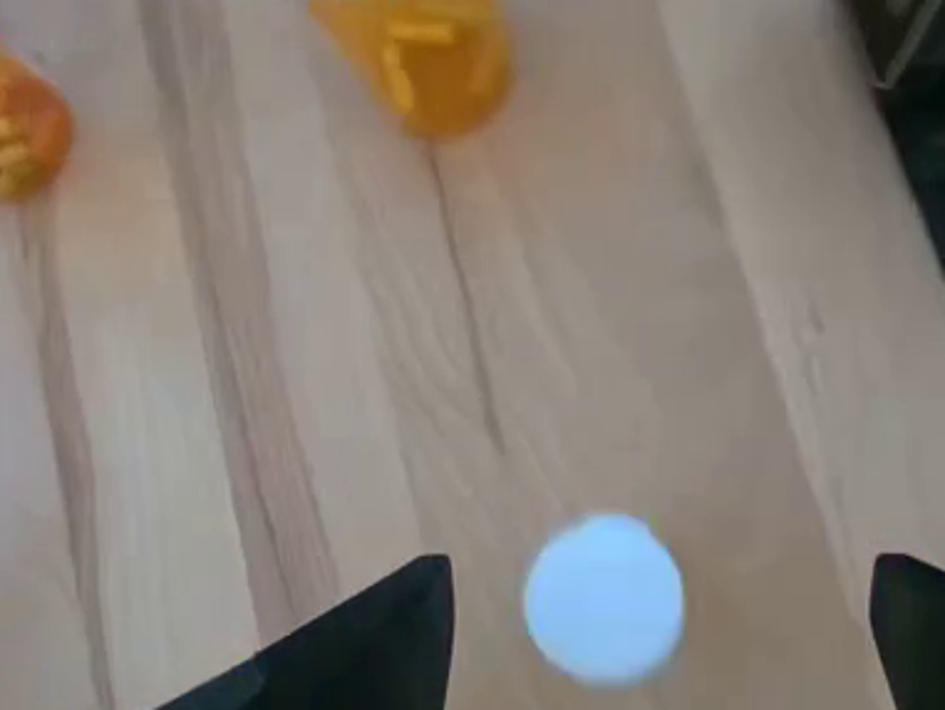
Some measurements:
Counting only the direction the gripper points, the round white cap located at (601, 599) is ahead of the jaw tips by 21 mm.
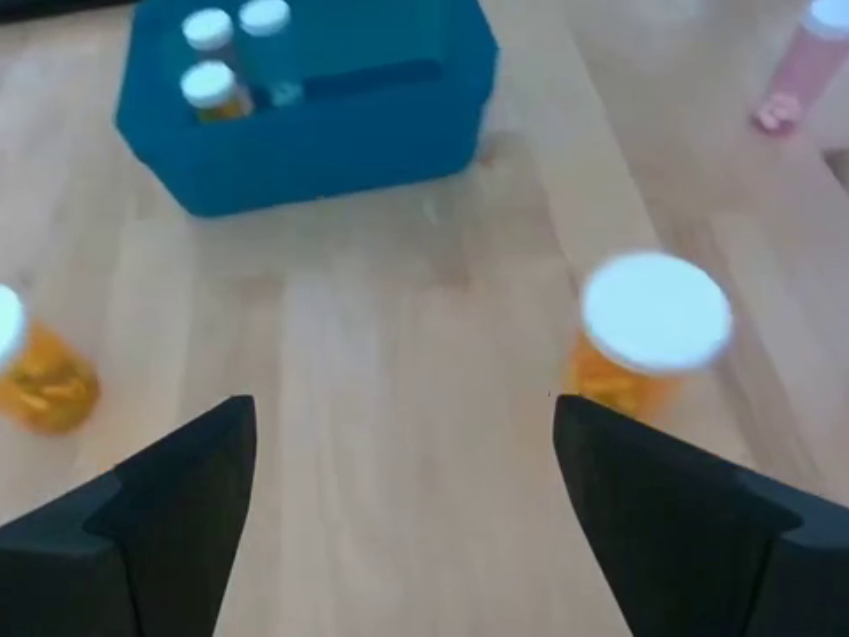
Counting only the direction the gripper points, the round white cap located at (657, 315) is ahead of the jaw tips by 81 mm.
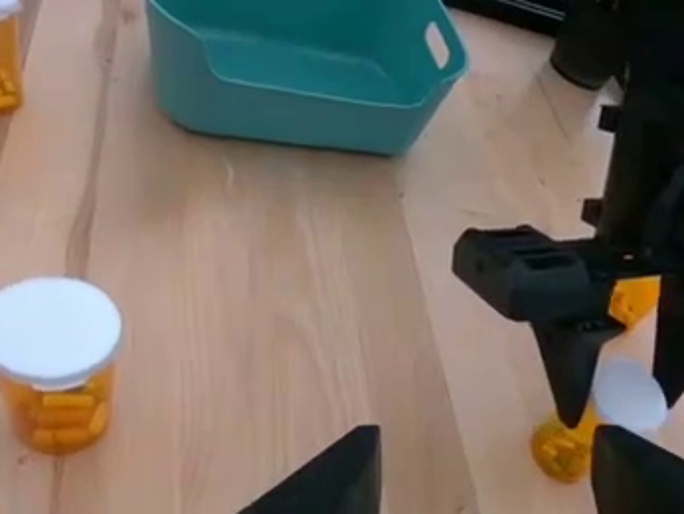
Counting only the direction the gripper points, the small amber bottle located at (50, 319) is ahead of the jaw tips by 119 mm.
